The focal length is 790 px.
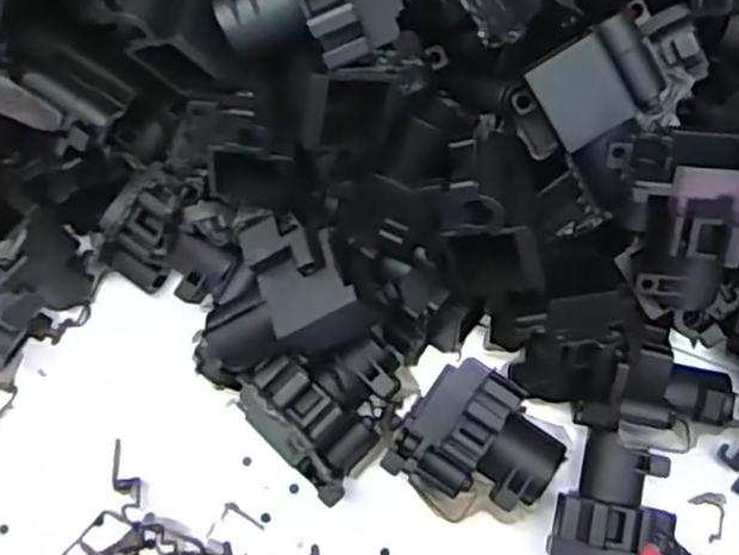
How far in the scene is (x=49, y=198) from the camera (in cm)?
39.4

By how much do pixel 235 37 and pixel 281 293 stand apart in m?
0.102

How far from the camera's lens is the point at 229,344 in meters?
0.343

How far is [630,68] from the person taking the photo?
1.028 ft

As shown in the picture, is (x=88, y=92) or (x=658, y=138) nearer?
(x=658, y=138)

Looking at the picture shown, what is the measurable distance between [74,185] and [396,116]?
0.536 ft

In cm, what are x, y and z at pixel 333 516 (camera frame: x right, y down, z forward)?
(-1.7, 12.0, 40.4)

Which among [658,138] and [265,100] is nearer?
[658,138]

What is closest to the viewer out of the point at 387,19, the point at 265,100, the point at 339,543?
the point at 387,19

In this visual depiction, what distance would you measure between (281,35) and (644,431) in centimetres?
22.6

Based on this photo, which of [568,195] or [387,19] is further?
[568,195]

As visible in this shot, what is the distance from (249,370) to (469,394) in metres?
0.099

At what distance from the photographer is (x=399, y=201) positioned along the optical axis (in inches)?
14.13

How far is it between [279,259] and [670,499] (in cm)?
23.0

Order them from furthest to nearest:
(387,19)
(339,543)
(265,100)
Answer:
(339,543) → (265,100) → (387,19)

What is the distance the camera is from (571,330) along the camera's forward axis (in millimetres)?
338

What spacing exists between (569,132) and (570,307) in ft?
0.249

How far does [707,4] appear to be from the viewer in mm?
312

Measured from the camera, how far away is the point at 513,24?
12.05 inches

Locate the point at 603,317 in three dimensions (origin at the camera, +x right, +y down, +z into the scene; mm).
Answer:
(104, 18, 339)

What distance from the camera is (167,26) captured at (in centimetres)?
31.6

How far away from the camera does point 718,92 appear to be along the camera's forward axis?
1.199 feet

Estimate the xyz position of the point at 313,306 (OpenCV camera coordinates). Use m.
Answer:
(-0.022, 0.012, 0.322)
